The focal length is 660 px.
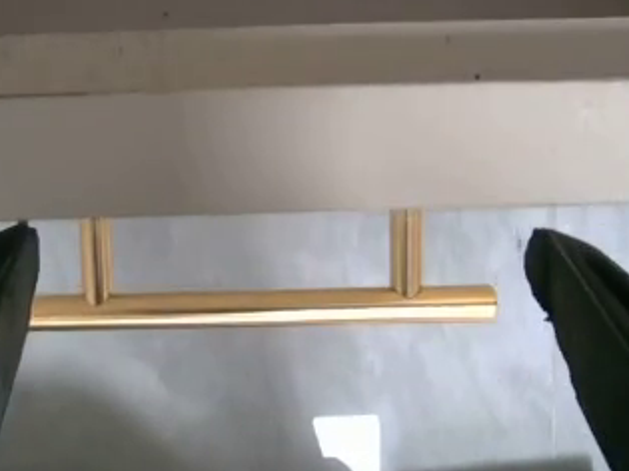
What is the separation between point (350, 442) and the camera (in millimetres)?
677

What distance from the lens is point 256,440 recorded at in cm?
66.6

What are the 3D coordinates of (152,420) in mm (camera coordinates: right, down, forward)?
(-169, 191, 652)

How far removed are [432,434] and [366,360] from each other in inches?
4.18

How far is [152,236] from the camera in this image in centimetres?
64.7

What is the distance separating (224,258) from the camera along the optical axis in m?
0.650

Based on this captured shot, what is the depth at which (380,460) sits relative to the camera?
26.86 inches

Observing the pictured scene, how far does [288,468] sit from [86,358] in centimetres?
23.9

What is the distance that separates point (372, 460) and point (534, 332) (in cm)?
20.9

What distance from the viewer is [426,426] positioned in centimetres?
68.2

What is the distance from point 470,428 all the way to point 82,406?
400mm

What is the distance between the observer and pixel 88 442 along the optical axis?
0.648m

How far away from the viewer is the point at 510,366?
683 mm

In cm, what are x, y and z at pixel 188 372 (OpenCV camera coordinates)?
(-13.0, 13.9, 64.9)

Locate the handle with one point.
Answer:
(262, 310)
